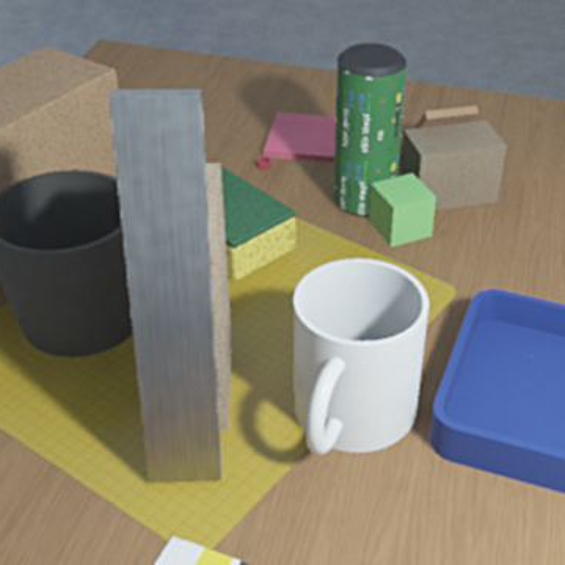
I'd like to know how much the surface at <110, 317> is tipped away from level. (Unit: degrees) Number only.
84
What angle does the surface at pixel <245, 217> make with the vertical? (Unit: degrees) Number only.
90
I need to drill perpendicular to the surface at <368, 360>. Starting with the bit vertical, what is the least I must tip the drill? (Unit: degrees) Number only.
90
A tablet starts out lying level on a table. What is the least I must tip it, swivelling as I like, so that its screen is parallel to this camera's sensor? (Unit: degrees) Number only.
51
